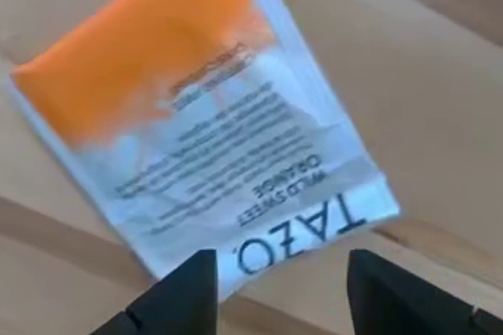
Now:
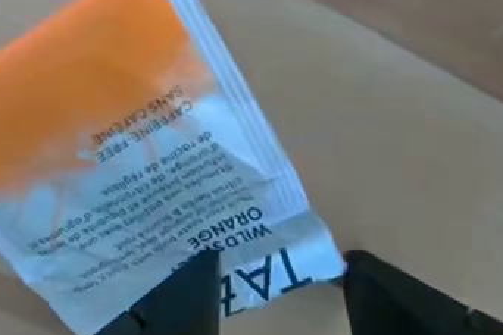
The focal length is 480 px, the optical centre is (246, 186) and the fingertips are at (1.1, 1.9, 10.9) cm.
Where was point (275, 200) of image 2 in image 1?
[332, 148]
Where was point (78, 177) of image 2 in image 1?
[157, 125]
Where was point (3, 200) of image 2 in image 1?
[94, 146]
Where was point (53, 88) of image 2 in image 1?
[135, 49]
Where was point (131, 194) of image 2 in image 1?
[203, 141]
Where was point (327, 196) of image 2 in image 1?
[379, 144]
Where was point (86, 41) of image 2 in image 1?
[164, 6]
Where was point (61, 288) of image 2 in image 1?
[141, 230]
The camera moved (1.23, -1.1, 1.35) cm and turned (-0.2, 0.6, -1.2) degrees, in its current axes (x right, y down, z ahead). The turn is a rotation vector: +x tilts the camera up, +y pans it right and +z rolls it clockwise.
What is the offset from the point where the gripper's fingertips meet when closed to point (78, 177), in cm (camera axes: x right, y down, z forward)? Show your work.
Same point in image 1: (157, 125)
Lens distortion: small
With the camera's turn undone = (157, 125) rotated by (0.2, -0.6, 1.2) degrees = (153, 121)
Disparity in x = 153 − 78 = 75 px
Pixels from centre = 153 − 246 = -93 px
Depth = (focal length × move right − pixels from centre × move ahead) / disparity = (480 × 1.23 − (-93) × 1.35) / 75 = (590.4 − (-125.55)) / 75 = 715.95 / 75 = 9.5 cm
Right of the camera = (x − centre x) × depth / focal length = (78 − 246) × 9.5 / 480 = -3.3 cm
Down from the camera = (y − centre y) × depth / focal length = (177 − 186) × 9.5 / 480 = -0.2 cm
Offset = (right, down, depth) − fingertips = (-3.3, -0.2, 9.5) − (1.1, 1.9, 10.9) = (-4.4, -2.1, -1.4) cm
Between the fingers? no
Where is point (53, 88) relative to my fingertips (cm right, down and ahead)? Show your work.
Same point in image 1: (135, 49)
Lens distortion: small
With the camera's turn undone = (135, 49) rotated by (0.2, -0.6, 1.2) degrees = (133, 44)
Disparity in x = 133 − 53 = 80 px
Pixels from centre = 133 − 246 = -113 px
Depth = (focal length × move right − pixels from centre × move ahead) / disparity = (480 × 1.23 − (-113) × 1.35) / 80 = (590.4 − (-152.55)) / 80 = 742.95 / 80 = 9.3 cm
Right of the camera = (x − centre x) × depth / focal length = (53 − 246) × 9.3 / 480 = -3.7 cm
Down from the camera = (y − centre y) × depth / focal length = (88 − 186) × 9.3 / 480 = -1.9 cm
Offset = (right, down, depth) − fingertips = (-3.7, -1.9, 9.3) − (1.1, 1.9, 10.9) = (-4.8, -3.8, -1.6) cm
Between the fingers? no
